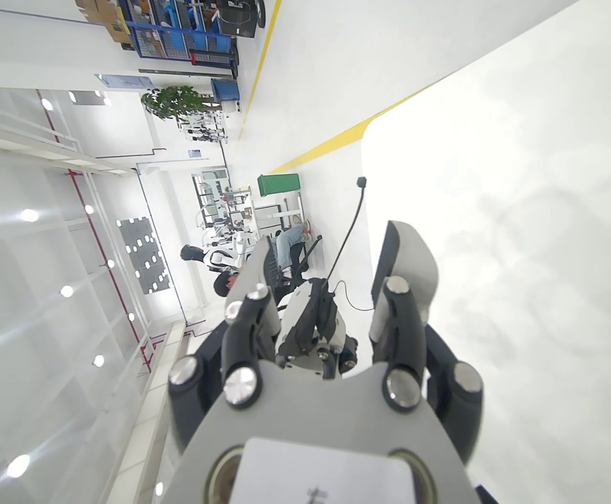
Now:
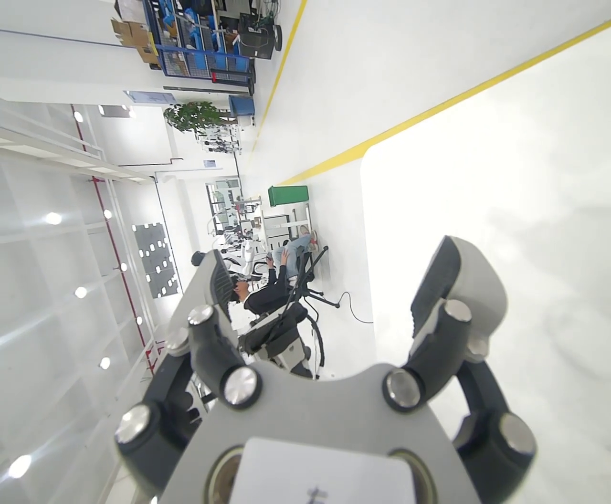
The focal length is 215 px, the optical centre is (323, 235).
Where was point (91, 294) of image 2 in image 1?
[78, 292]
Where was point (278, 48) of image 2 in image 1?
[261, 25]
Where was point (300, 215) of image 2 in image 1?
[291, 204]
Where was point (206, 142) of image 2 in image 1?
[189, 130]
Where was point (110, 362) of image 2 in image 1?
[103, 359]
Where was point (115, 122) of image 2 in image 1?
[89, 110]
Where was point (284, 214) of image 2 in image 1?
[275, 203]
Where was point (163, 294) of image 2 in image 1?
[154, 289]
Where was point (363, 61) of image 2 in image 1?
[354, 35]
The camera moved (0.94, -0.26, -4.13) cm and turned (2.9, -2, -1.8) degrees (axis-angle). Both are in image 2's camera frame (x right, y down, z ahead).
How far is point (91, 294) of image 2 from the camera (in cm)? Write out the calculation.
Same point in image 1: (78, 292)
Lens distortion: small
With the camera's turn undone = (78, 292) rotated by (-2.9, 2, 1.8) degrees = (90, 294)
Parallax in x = 90 - 91 = -1 px, too small to triangulate
Estimated depth ≈ 443.5 cm
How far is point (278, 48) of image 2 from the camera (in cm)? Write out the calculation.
Same point in image 1: (261, 25)
Lens distortion: small
With the camera's turn undone = (261, 25) rotated by (-2.9, 2, 1.8) degrees = (278, 45)
Parallax in y = 45 - 48 = -3 px, too small to triangulate
Estimated depth ≈ 276.8 cm
